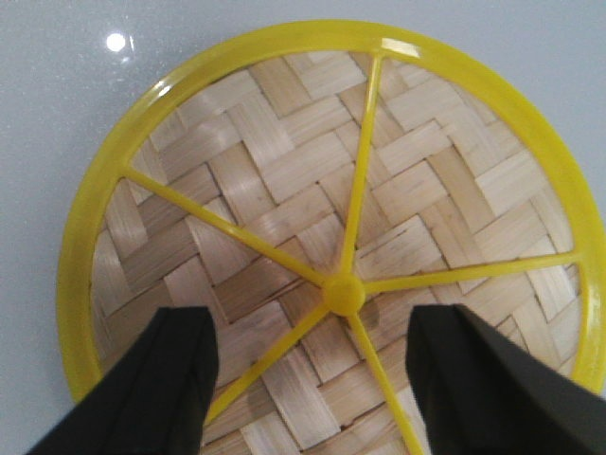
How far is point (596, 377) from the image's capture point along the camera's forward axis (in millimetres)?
180

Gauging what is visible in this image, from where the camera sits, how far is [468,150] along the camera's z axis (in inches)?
7.05

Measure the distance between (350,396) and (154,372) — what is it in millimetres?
93

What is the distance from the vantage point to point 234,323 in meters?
0.164

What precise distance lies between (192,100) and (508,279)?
0.138 m

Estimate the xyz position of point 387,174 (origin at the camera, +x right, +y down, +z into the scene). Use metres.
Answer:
(0.032, -0.015, 0.172)

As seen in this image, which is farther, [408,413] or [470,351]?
[408,413]

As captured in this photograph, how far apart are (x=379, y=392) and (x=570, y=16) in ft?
0.619

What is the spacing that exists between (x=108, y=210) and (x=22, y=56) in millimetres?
89

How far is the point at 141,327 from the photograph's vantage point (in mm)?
171

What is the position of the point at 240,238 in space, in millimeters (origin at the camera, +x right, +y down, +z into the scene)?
(-21, 8, 166)

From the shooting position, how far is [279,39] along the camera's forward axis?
189mm

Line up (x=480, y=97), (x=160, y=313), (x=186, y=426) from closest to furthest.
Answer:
(x=186, y=426), (x=160, y=313), (x=480, y=97)

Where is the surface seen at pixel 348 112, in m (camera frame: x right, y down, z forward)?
(0.019, -0.040, 0.180)

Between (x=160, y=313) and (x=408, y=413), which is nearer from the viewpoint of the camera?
(x=160, y=313)

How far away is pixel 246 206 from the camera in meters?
0.170

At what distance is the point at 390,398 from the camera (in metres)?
0.161

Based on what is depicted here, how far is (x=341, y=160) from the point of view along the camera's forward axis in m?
0.173

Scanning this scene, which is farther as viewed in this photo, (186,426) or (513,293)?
(513,293)

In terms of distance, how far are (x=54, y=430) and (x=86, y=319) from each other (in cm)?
11.5

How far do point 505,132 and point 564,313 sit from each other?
7.3cm

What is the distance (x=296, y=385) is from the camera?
0.161 meters

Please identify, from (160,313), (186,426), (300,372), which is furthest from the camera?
(300,372)
